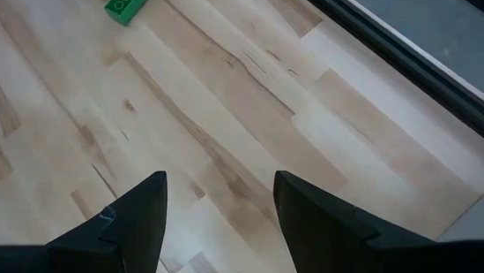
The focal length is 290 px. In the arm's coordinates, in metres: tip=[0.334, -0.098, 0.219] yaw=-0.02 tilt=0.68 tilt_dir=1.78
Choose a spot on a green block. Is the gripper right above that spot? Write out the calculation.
Green block: at (126, 2)
Where the gripper would land: (245, 211)
Error right in the picture ~ -0.154 m
Error up in the picture ~ 0.285 m
Picture right, in the arm's axes = (cos(yaw), sin(yaw)) = (cos(-0.02), sin(-0.02)) = (1.000, -0.020)
Picture up, in the arm's axes = (-sin(yaw), cos(yaw)) = (0.020, 1.000)
Move = error right * picture right + error up * picture up = -0.154 * (1.000, -0.020) + 0.285 * (0.020, 1.000) = (-0.148, 0.288) m
Target = tip + move = (0.334, -0.098) + (-0.148, 0.288) = (0.186, 0.190) m
Distance to move = sqrt((-0.148)**2 + 0.288**2) = 0.324 m
Lined up (within 0.02 m)? 0.324 >= 0.02, so no
